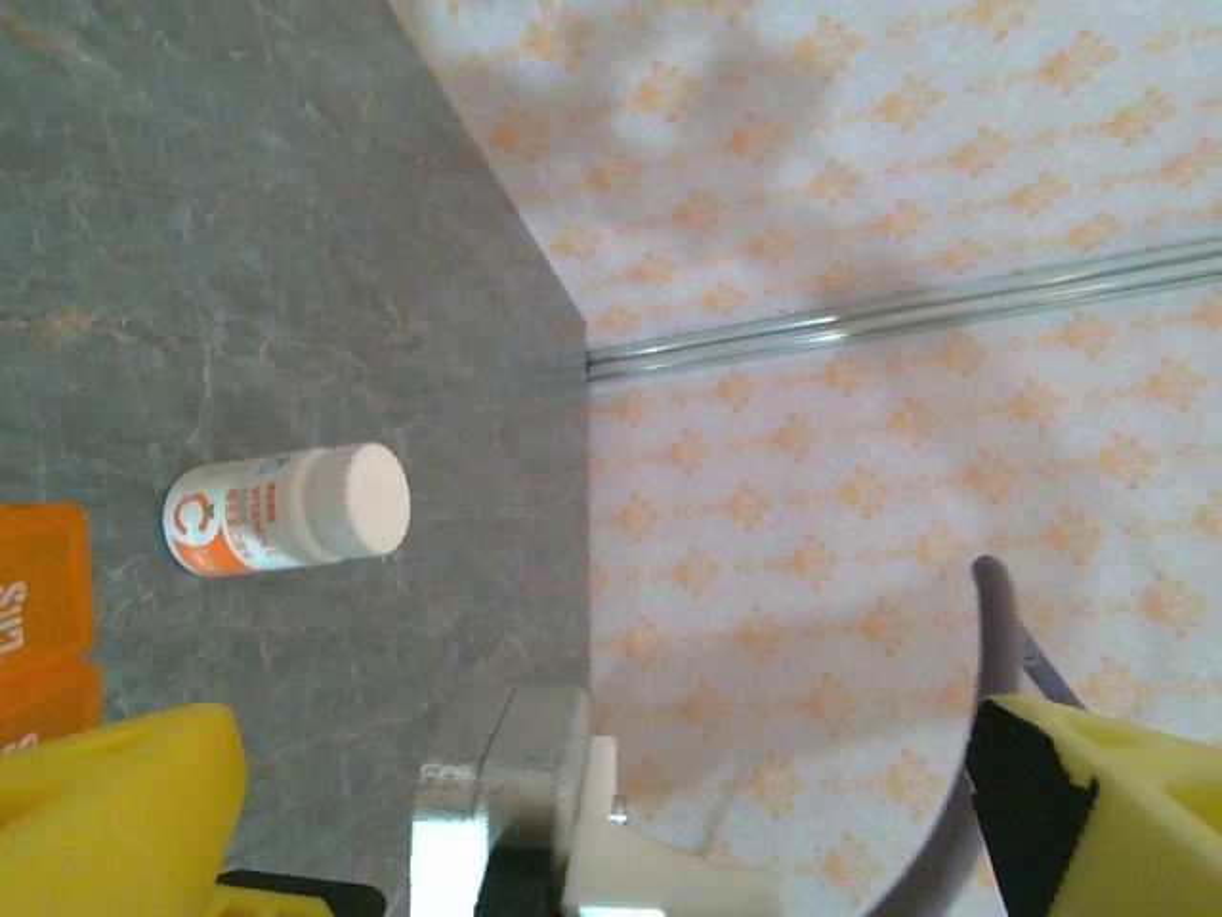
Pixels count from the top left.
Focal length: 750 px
Q1. How much jaw opening does the ribbed white cap require in centimeters? No need to be exact.
A1. About 4 cm, judging by the image.

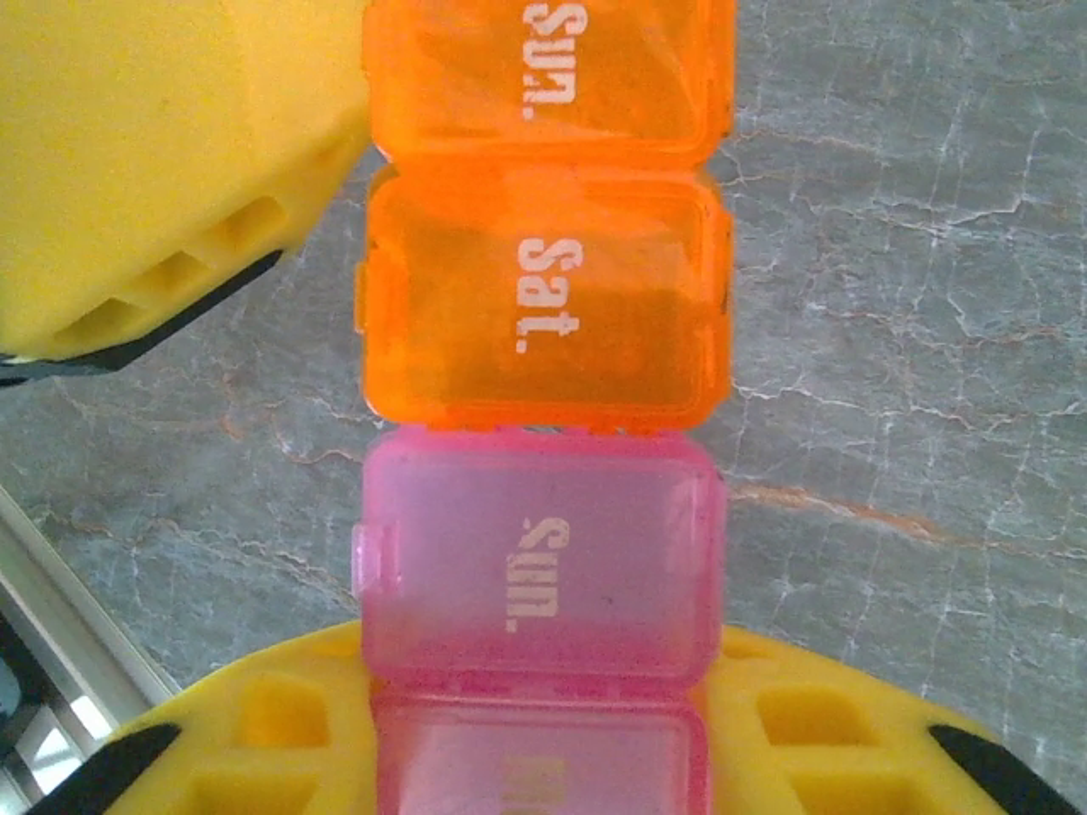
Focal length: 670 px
Q2. How much jaw opening does the pill box located at (x=534, y=296) require in centimeters? No need to be exact.
A2. About 3 cm, judging by the image.

